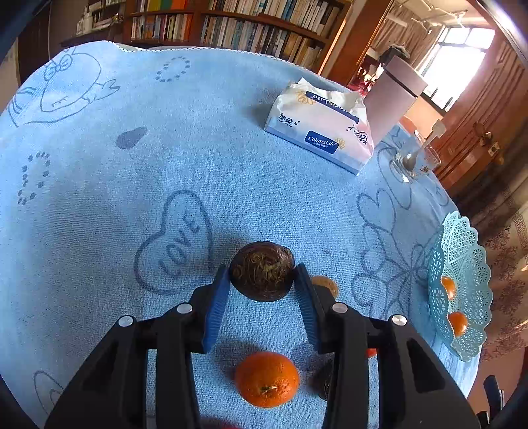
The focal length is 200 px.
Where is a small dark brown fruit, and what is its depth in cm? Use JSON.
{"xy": [261, 270], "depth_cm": 11.9}
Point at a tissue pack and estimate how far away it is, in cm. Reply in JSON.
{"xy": [327, 122], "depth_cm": 19.5}
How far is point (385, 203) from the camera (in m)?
0.226
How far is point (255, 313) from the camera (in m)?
0.130
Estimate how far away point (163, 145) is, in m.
0.169
